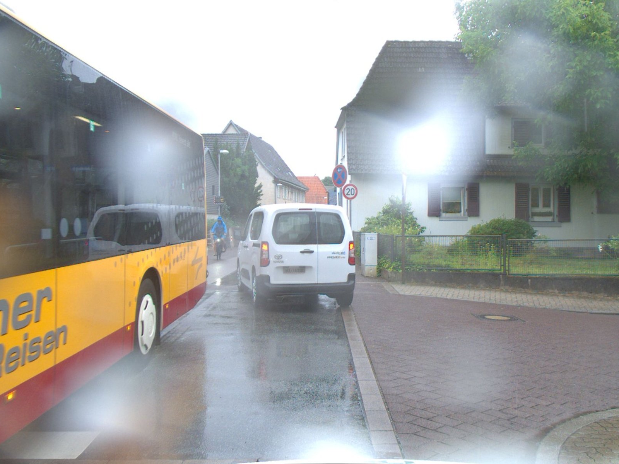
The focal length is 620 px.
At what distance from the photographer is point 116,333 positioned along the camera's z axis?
5293 millimetres

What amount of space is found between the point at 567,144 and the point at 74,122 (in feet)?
64.1

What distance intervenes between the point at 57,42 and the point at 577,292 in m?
12.6

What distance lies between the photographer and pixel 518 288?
14404 millimetres

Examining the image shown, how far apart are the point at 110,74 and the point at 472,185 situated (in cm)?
2075

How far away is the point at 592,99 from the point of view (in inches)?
669

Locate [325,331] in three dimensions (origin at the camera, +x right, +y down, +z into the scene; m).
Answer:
(0.28, 1.60, 10.61)

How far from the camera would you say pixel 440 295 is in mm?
13152

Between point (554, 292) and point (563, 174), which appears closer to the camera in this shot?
point (554, 292)

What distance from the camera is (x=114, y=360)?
5.44 m

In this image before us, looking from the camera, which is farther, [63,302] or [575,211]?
[575,211]

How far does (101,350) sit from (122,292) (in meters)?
0.61

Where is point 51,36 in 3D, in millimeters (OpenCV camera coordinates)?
(-1887, -1361, 4633)

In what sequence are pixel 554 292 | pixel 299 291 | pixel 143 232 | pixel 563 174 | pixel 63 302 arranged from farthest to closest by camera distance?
pixel 563 174 → pixel 554 292 → pixel 299 291 → pixel 143 232 → pixel 63 302

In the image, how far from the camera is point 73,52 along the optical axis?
15.4 ft

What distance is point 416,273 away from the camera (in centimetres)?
1503

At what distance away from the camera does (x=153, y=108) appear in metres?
6.47

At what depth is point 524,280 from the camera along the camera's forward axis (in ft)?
47.2

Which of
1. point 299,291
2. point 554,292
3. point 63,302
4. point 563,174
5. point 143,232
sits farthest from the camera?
point 563,174

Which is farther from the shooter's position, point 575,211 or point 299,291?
point 575,211

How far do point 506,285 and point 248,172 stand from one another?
37710 millimetres

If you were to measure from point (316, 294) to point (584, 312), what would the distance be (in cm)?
544

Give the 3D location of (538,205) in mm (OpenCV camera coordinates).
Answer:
(9298, -1038, 25026)
